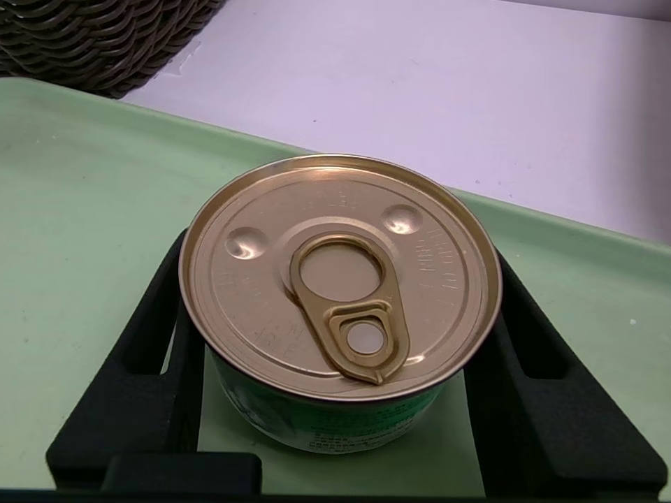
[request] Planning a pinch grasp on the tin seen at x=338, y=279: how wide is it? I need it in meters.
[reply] 0.066 meters
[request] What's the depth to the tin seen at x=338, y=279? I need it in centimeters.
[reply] 9.9 centimeters
